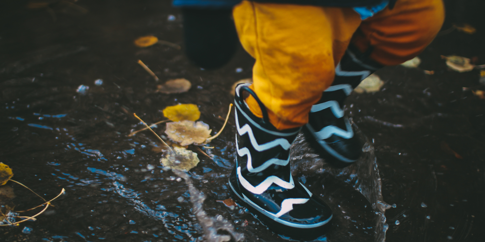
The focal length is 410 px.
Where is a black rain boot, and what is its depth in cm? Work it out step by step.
Location: (332, 113)
Endpoints: (326, 159), (354, 48)
Apparent size = sqrt((354 - 326)^2 + (159 - 48)^2) = 114 px
Real size ≈ 16.7 cm
Depth = focal length * real size / apparent size = 410 * 16.7 / 114 = 60.1 cm
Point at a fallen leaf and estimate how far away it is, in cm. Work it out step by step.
Location: (188, 132)
Endpoints: (165, 130), (210, 133)
Apparent size = sqrt((210 - 165)^2 + (133 - 130)^2) = 45 px
Real size ≈ 7.8 cm
Depth = focal length * real size / apparent size = 410 * 7.8 / 45 = 71.1 cm
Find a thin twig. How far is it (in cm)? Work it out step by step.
Location: (44, 203)
Endpoints: (16, 212), (65, 191)
Apparent size = sqrt((65 - 16)^2 + (212 - 191)^2) = 53 px
Real size ≈ 7.8 cm
Depth = focal length * real size / apparent size = 410 * 7.8 / 53 = 60.3 cm
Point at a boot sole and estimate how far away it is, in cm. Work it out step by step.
Location: (325, 151)
Endpoints: (302, 129), (345, 166)
Apparent size = sqrt((345 - 302)^2 + (166 - 129)^2) = 57 px
Real size ≈ 8.6 cm
Depth = focal length * real size / apparent size = 410 * 8.6 / 57 = 61.9 cm
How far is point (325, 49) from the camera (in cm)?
45.3
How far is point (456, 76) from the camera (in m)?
0.892
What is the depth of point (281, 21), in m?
0.434
